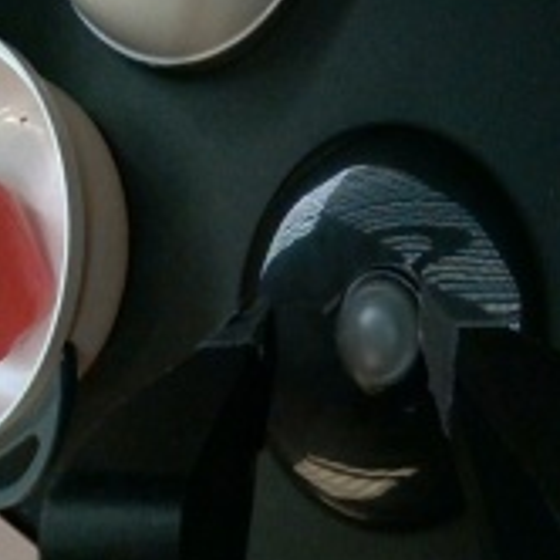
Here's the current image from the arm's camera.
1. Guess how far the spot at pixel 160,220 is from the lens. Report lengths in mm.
223 mm
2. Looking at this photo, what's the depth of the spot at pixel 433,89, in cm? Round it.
20 cm
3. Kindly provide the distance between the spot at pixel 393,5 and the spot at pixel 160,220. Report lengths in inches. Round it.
4 in
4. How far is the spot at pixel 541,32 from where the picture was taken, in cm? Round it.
19 cm
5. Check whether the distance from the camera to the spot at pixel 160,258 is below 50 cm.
yes
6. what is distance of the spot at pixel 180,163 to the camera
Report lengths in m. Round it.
0.22 m
